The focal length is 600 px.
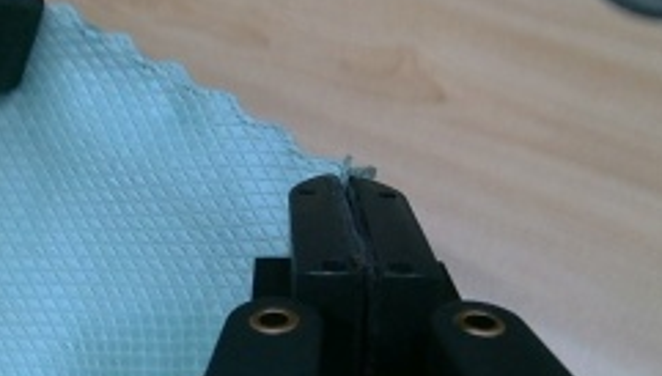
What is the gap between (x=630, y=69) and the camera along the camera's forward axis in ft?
0.666

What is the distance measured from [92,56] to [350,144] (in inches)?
3.48

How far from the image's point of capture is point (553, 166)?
0.183m

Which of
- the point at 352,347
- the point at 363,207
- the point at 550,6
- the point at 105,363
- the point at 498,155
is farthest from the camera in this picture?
the point at 550,6

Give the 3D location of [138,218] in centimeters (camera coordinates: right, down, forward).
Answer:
(-4.2, 0.7, 12.8)

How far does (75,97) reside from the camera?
0.125 meters

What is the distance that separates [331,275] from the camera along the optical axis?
7.8cm

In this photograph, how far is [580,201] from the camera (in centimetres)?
17.6

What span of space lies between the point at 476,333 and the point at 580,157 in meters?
0.130

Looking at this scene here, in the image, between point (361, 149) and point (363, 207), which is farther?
point (361, 149)

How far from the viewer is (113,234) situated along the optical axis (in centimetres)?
12.8

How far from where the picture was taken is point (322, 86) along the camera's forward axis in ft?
0.678

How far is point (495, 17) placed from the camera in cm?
22.1

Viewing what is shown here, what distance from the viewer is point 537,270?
0.539 ft

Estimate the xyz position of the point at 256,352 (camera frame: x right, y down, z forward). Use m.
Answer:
(-0.008, 0.018, 0.065)

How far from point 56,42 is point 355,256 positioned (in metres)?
0.083

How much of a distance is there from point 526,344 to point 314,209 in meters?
0.040

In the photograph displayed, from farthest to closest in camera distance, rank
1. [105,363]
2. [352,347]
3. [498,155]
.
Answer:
[498,155]
[105,363]
[352,347]

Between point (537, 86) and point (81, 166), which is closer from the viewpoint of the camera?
point (81, 166)

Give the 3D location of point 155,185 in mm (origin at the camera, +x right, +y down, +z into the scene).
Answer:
(-38, -1, 127)

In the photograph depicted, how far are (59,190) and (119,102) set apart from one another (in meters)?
0.024

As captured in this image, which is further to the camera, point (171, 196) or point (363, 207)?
point (171, 196)

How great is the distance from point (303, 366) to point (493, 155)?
13.7cm
